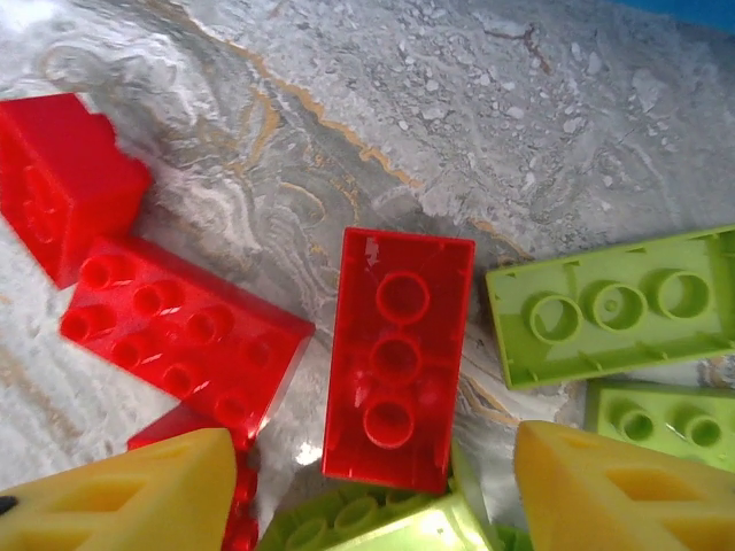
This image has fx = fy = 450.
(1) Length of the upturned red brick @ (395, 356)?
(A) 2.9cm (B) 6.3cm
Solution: (B)
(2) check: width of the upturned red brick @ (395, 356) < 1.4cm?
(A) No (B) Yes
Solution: (A)
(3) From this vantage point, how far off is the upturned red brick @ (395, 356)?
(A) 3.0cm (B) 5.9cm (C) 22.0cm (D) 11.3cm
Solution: (D)
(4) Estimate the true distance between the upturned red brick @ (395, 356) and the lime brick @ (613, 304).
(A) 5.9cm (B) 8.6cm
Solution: (A)
